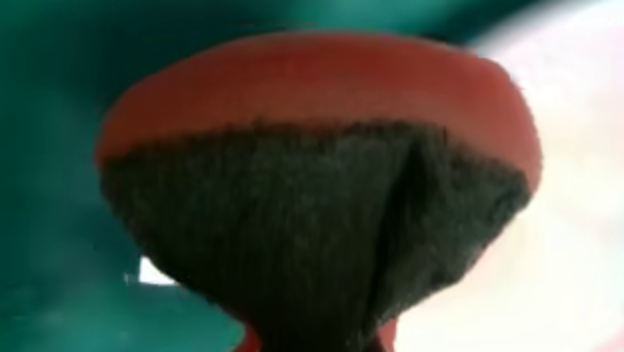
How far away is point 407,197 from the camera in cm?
7.4

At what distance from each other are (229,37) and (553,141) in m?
0.09

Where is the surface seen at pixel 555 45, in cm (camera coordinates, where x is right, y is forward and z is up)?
(6.0, 15.6, 3.2)

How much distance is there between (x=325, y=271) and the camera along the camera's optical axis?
7.4cm

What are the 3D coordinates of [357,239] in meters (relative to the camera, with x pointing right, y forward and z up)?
(0.005, 0.074, -0.007)

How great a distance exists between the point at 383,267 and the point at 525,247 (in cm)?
12.4

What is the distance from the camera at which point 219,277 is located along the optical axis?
0.08 meters

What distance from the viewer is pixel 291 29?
0.14m

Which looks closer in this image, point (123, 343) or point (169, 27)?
point (169, 27)

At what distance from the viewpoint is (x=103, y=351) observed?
171 millimetres

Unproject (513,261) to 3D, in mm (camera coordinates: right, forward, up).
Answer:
(58, 188, -24)

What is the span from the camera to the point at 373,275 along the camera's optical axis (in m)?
0.07

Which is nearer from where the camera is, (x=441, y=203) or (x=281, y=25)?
(x=441, y=203)

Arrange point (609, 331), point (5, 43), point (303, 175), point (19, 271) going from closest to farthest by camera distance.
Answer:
point (303, 175) < point (5, 43) < point (19, 271) < point (609, 331)

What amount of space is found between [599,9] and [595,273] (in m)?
0.09

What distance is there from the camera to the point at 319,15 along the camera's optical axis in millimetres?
140

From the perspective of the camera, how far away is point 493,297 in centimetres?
19.3

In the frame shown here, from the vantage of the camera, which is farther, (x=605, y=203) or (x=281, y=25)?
(x=605, y=203)

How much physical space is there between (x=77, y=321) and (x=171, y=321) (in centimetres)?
2.3

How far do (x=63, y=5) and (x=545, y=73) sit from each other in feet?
0.37

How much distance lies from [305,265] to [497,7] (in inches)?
3.92

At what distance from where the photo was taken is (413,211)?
7.5 cm

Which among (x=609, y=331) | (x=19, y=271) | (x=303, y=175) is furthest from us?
(x=609, y=331)
